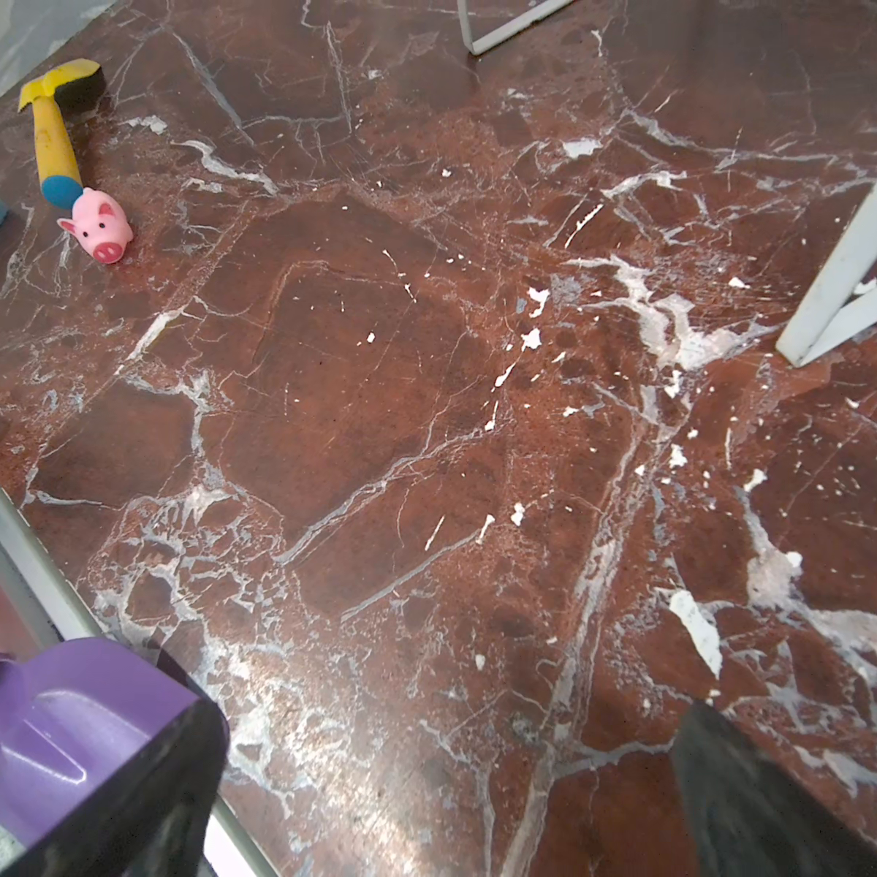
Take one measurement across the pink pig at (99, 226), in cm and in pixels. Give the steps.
Actual size ≈ 3.4 cm
Edge pixels: (82, 246), (119, 204)
Size in pixels = √((119 − 82)² + (246 − 204)²) = 56 px
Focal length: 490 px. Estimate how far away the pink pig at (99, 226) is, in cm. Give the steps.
Depth = focal length × actual size ÷ size in pixels = 490 × 3.4 ÷ 56 = 29.8 cm
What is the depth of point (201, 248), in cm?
31.9
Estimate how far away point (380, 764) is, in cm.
17.9
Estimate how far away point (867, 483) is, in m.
0.18
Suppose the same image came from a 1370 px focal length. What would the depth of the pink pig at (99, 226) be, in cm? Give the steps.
Depth = focal length × actual size ÷ size in pixels = 1370 × 3.4 ÷ 56 = 83.2 cm
